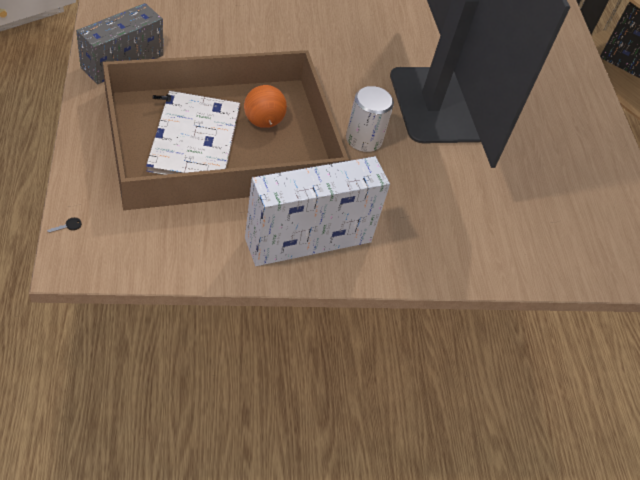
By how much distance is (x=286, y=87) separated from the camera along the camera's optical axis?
1.64 meters

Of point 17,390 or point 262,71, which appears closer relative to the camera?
point 262,71

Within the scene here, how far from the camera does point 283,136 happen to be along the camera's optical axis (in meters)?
1.56

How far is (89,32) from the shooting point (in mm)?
1522

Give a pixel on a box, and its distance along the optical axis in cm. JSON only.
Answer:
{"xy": [120, 40], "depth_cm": 153.7}

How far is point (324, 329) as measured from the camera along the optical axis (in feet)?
7.30

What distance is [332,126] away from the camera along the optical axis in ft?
4.89

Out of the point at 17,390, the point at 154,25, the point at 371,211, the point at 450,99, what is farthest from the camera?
the point at 17,390

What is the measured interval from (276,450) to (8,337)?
74.9 centimetres

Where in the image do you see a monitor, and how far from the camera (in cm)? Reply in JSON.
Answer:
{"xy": [484, 68], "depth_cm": 143.8}

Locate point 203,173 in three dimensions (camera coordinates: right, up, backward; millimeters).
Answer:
(-199, 114, -1377)

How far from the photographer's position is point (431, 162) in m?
1.58

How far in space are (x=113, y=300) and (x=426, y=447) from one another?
1.06 meters

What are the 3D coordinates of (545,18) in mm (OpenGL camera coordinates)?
(341, 335, -1217)

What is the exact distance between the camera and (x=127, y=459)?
192.6cm

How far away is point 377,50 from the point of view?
1763 mm

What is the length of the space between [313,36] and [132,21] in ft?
1.32

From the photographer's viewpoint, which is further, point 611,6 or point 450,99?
point 611,6

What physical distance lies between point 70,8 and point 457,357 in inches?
72.41
